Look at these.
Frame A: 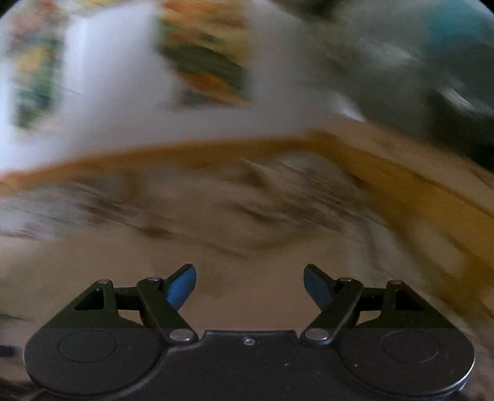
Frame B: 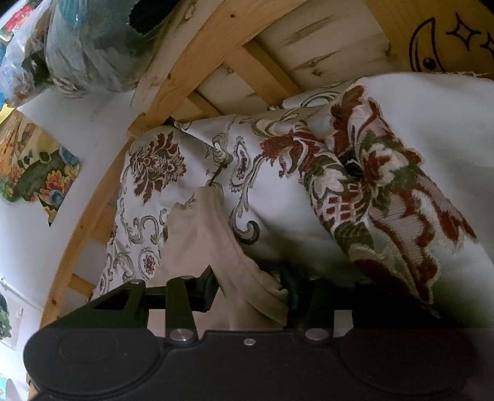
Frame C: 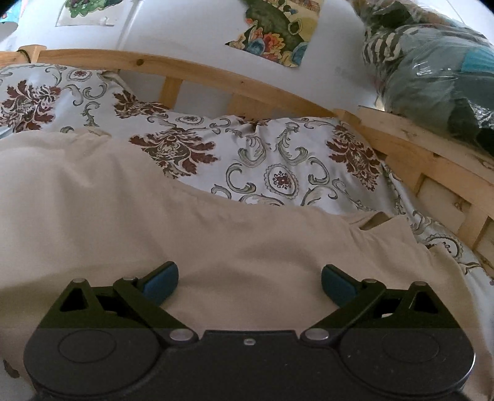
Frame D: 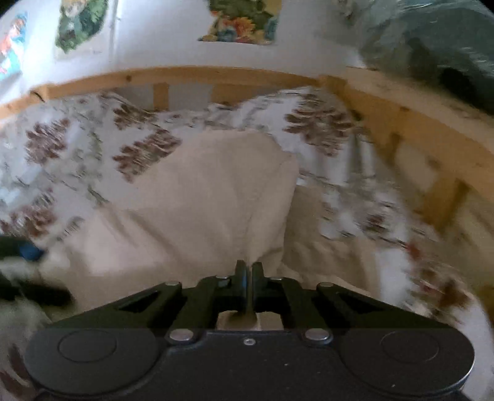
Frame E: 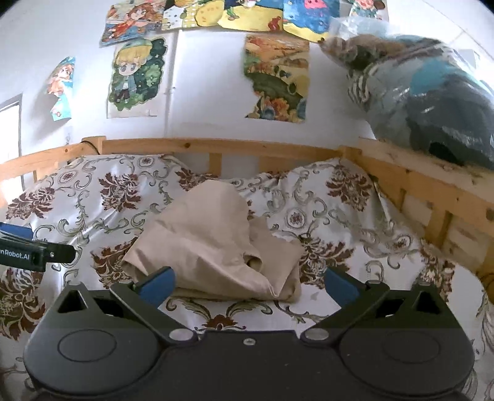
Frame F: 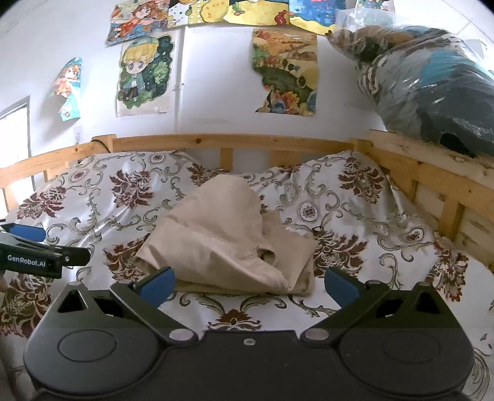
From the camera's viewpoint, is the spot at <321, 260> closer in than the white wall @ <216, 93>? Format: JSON {"estimate": true}
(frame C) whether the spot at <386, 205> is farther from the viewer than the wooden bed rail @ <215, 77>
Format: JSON {"estimate": false}
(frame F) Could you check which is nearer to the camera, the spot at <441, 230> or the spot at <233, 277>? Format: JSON {"estimate": "spot at <233, 277>"}
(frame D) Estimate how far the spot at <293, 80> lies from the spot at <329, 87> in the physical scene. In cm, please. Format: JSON {"estimate_cm": 11.5}
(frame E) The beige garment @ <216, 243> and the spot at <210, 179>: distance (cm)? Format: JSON {"estimate_cm": 45.9}
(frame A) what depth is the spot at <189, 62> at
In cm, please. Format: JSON {"estimate_cm": 52.4}
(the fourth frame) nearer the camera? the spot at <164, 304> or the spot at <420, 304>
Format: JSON {"estimate": "spot at <164, 304>"}
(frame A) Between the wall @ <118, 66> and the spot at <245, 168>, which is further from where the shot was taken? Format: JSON {"estimate": "wall @ <118, 66>"}
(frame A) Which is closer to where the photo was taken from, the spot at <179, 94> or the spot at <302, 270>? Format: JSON {"estimate": "spot at <302, 270>"}
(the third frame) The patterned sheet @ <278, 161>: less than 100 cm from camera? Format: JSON {"estimate": true}
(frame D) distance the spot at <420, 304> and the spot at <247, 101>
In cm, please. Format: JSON {"estimate_cm": 60.3}
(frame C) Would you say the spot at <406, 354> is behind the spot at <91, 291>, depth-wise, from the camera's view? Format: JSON {"estimate": false}
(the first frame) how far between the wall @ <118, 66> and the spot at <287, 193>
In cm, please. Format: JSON {"estimate_cm": 58.2}
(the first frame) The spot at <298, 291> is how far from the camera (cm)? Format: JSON {"estimate_cm": 30.7}
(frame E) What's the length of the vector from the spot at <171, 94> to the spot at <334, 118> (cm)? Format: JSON {"estimate_cm": 68.4}
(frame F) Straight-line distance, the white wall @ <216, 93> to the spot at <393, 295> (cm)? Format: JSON {"estimate_cm": 92.9}
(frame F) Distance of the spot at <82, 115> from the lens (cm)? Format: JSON {"estimate_cm": 83.0}
